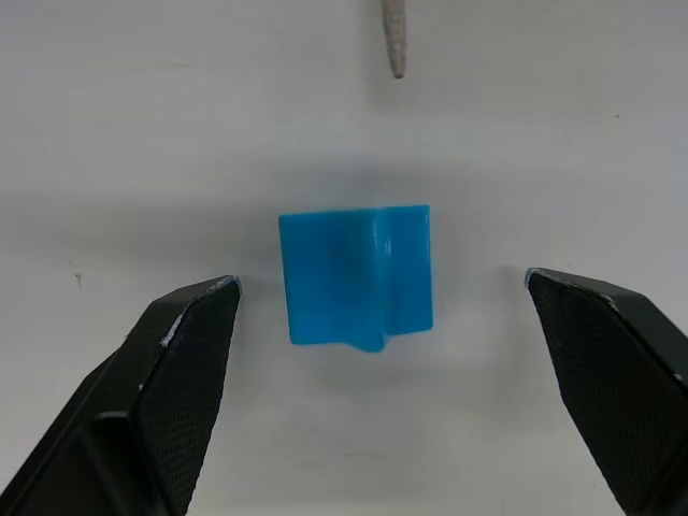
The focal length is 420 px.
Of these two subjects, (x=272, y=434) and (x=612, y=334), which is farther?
(x=272, y=434)

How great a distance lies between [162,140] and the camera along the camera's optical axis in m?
0.102

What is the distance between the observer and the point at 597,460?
77mm

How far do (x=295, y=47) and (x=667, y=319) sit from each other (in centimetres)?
9.5

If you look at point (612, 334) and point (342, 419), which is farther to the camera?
point (342, 419)

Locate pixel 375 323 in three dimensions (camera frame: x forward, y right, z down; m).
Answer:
(0.090, 0.007, 0.015)

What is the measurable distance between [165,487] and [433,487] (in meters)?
0.081

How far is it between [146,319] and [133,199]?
4.5 cm

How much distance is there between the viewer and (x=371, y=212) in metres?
0.088

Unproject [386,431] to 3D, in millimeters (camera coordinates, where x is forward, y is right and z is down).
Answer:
(114, 11, 48)

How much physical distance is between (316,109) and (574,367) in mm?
81

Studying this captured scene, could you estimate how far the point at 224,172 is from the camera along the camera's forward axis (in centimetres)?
10.4

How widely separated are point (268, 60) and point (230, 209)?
3.7 centimetres

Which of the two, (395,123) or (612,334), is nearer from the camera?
(612,334)

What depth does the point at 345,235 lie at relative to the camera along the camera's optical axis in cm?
8.9

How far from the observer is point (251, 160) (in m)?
0.104

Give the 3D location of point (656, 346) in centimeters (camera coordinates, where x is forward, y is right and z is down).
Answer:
(6.3, 4.7, 1.4)

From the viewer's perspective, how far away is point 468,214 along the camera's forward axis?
0.360 ft

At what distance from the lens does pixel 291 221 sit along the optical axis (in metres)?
0.091

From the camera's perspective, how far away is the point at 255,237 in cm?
10.6

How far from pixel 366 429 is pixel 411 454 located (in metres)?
0.015
